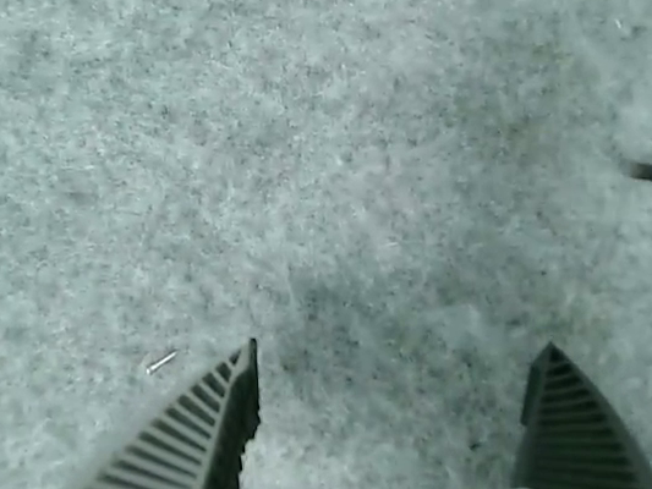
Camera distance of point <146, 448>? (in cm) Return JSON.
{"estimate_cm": 8.7}
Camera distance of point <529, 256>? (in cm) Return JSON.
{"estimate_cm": 13.7}
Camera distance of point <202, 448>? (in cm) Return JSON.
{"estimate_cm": 8.9}
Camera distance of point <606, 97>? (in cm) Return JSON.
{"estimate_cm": 13.7}
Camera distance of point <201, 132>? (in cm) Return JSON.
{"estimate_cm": 13.1}
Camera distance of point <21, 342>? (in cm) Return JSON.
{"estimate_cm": 12.6}
